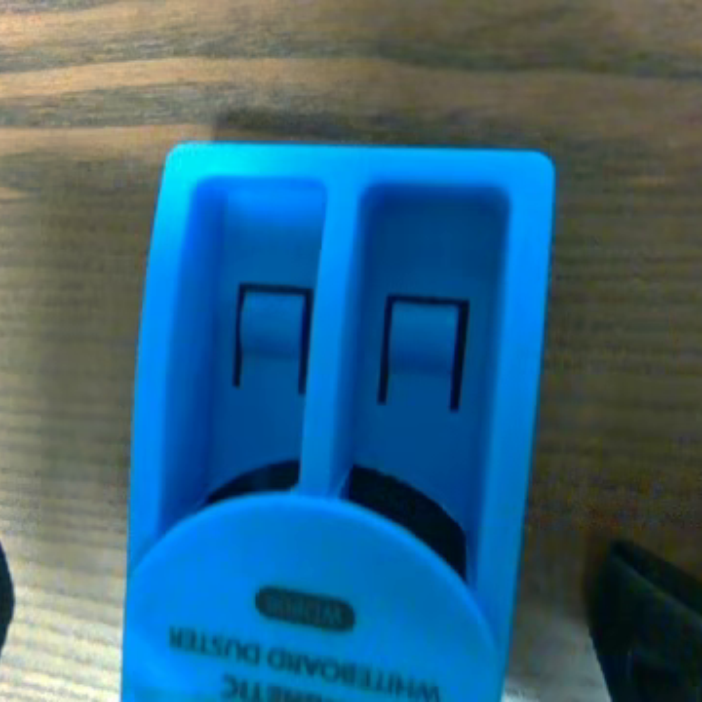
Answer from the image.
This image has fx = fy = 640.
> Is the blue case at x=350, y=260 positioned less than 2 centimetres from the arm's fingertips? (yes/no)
no
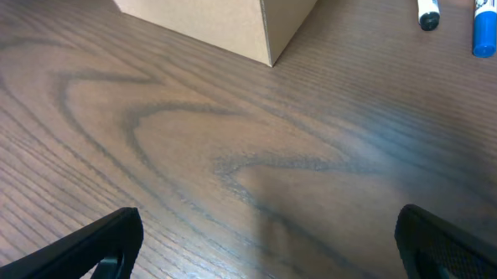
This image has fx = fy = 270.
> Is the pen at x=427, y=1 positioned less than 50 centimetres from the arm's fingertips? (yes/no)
yes
